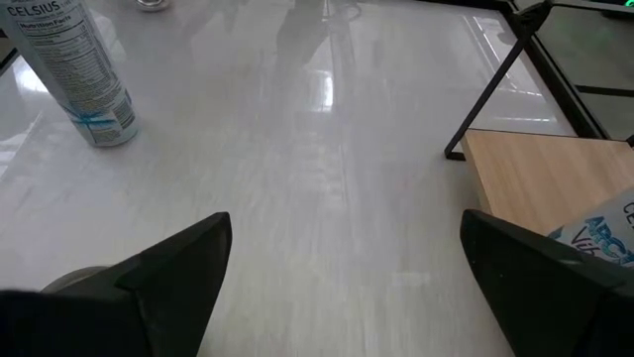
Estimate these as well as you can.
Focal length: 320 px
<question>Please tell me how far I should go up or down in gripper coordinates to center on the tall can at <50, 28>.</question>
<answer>0.076 meters up</answer>
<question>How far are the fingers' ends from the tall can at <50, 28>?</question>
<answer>0.263 meters</answer>
